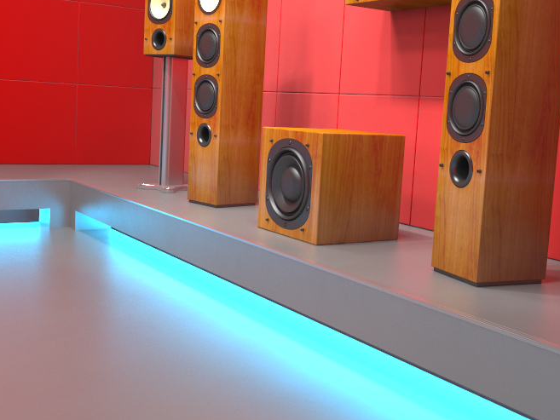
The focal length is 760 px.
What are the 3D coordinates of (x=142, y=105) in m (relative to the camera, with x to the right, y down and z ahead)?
(-0.89, -0.68, 4.91)

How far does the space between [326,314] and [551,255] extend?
2.66ft

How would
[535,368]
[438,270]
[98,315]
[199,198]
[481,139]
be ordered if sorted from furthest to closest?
[199,198]
[98,315]
[438,270]
[481,139]
[535,368]

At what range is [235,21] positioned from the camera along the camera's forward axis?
3068 millimetres

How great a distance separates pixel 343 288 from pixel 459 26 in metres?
0.76

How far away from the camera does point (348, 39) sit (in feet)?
10.5

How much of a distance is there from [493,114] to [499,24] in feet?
0.73

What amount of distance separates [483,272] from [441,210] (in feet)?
0.73

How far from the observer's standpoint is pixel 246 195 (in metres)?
3.24

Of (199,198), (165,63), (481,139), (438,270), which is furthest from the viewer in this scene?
(165,63)

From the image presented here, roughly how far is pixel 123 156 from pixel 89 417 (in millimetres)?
3400

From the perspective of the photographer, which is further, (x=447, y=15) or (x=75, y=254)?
(x=75, y=254)

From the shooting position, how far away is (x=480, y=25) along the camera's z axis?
6.27ft

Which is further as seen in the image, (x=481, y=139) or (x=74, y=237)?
(x=74, y=237)

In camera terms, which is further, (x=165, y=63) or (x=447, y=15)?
(x=165, y=63)

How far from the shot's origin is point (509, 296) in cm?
187

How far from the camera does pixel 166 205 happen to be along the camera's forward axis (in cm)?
313

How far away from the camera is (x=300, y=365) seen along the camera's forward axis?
204cm

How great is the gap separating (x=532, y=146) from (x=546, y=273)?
42 centimetres

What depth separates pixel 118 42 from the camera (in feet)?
15.6

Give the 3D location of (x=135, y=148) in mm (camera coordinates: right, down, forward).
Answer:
(-945, -401, 4925)

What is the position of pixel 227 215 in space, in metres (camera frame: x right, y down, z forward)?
(-0.21, 0.02, 2.94)

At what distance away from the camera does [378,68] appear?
3.06 m
